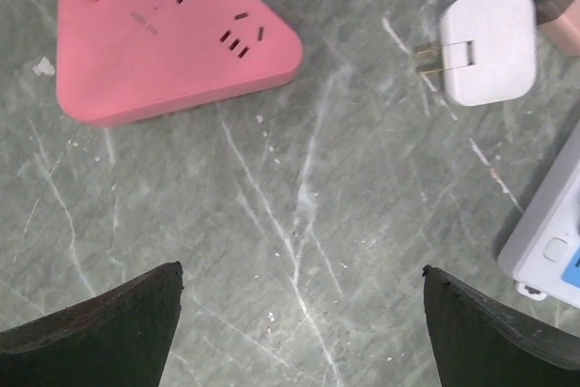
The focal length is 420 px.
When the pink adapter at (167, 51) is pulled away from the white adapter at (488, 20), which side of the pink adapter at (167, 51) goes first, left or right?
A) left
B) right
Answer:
A
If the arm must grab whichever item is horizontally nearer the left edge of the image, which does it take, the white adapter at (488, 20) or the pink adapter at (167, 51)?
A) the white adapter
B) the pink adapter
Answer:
B
